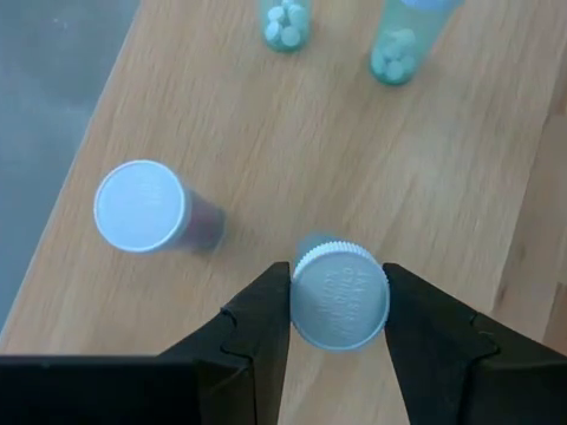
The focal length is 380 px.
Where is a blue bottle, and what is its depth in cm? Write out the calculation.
Pixel: (339, 293)
Endpoints: (340, 240), (340, 350)
Size in pixels = 350 - 240 = 110 px
Physical size ≈ 2.6 cm
Distance = focal length * physical size / size in pixels = 380 * 2.6 / 110 = 9.0 cm
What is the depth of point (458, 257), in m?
0.164
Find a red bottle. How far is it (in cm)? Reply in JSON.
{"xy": [145, 210], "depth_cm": 10.7}
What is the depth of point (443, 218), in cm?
16.6
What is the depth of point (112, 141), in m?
0.171
